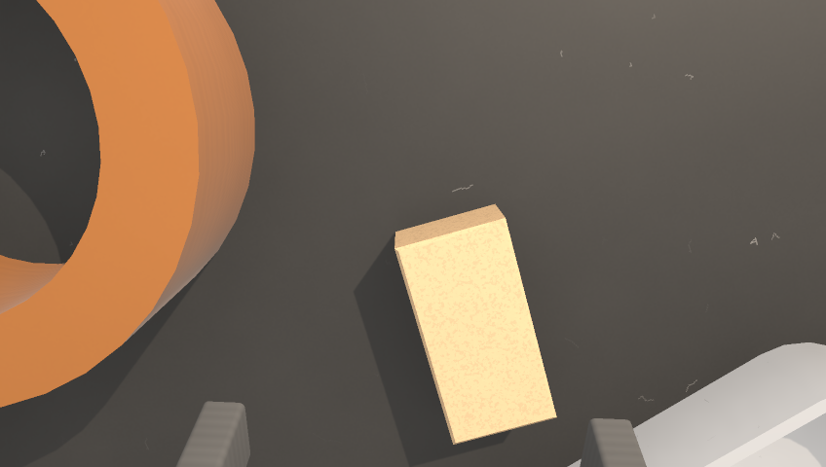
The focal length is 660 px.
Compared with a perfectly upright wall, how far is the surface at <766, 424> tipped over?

1 degree

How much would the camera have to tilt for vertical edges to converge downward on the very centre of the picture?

13 degrees

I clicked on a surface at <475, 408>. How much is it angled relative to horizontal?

0 degrees

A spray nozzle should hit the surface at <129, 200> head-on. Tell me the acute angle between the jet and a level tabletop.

90 degrees

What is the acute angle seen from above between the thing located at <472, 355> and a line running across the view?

74 degrees

